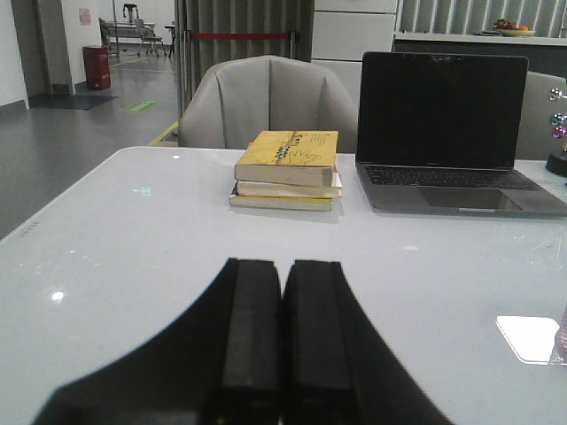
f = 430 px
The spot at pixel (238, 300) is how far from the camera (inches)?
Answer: 3.7 inches
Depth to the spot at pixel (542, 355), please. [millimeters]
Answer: 378 millimeters
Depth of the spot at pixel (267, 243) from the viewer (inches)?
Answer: 21.5 inches
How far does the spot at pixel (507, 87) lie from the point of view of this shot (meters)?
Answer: 0.797 meters
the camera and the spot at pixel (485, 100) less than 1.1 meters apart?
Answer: yep
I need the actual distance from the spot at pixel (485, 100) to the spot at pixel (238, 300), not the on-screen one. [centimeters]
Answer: 82.5 centimeters
